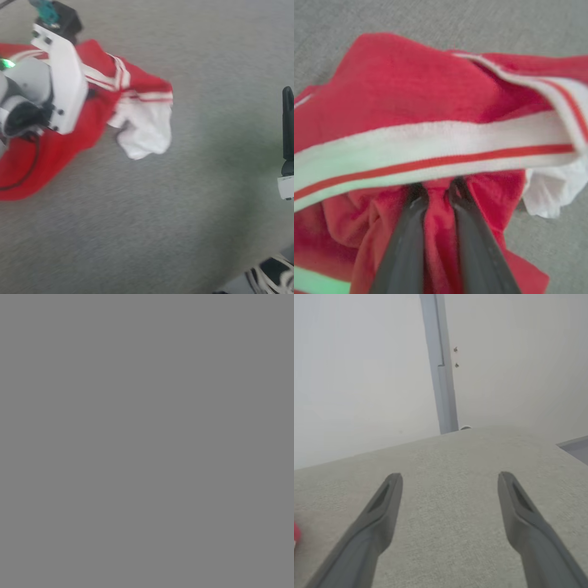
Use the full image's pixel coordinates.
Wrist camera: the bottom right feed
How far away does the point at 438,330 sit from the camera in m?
0.52

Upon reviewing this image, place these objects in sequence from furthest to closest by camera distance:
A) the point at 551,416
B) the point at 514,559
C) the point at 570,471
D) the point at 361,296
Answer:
1. the point at 551,416
2. the point at 361,296
3. the point at 570,471
4. the point at 514,559

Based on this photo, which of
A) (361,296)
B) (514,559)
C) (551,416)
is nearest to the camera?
(514,559)

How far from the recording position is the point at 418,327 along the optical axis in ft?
1.58

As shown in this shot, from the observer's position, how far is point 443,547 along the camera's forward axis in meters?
0.23

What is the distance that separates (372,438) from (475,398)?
0.922 ft

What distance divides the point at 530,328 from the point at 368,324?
0.39m

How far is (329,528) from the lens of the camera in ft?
0.89

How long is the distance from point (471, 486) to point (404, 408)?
0.30 m

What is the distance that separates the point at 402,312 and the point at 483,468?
1.157 feet

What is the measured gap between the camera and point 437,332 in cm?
51.5

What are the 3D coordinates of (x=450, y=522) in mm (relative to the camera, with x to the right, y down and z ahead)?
(10, 88, 252)

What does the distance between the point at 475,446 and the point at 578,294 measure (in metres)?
0.52

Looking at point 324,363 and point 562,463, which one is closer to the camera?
point 562,463

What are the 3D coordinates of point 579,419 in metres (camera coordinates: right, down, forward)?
(0.455, -0.071, 0.754)

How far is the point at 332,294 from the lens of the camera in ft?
1.37

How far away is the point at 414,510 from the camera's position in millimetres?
277

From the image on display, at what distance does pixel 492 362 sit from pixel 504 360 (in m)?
0.04

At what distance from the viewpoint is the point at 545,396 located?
677 mm

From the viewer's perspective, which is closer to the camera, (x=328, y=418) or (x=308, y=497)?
(x=308, y=497)

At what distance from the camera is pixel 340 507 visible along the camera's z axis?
0.983 ft

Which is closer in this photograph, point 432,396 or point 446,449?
point 446,449

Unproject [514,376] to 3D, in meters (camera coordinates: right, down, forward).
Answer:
(0.196, -0.174, 0.620)
